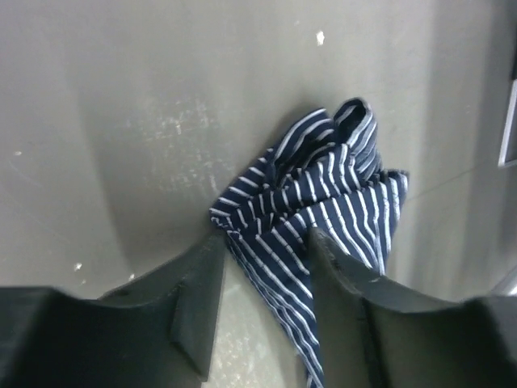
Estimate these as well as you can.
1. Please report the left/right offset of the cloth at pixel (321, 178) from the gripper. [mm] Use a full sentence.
The TCP must translate sideways to align with the cloth, by 26 millimetres right.
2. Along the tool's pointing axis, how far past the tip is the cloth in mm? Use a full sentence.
Along the gripper's pointing direction, the cloth lies ahead of the fingertips by 16 millimetres.
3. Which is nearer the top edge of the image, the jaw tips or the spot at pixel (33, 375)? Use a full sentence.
The jaw tips are nearer the top of the image than the spot at pixel (33, 375).
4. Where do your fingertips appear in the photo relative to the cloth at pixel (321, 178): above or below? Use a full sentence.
In the photo, the fingertips are below the cloth at pixel (321, 178).
